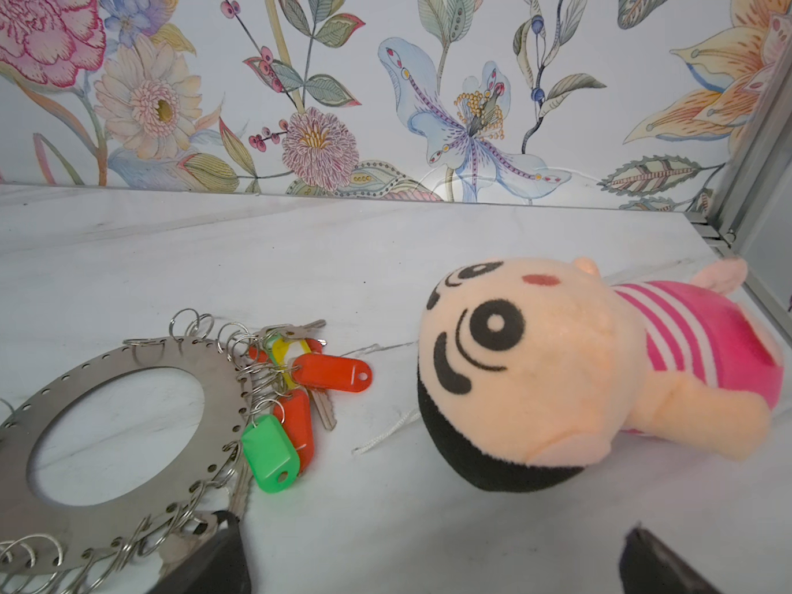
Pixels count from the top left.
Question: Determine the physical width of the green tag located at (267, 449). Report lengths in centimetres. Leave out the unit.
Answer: 2.4

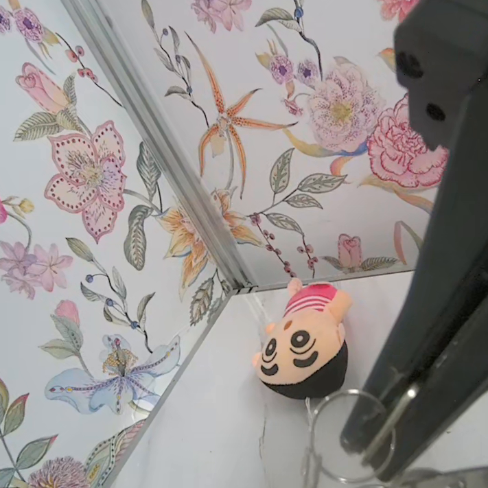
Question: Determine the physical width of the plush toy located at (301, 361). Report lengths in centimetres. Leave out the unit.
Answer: 10.4

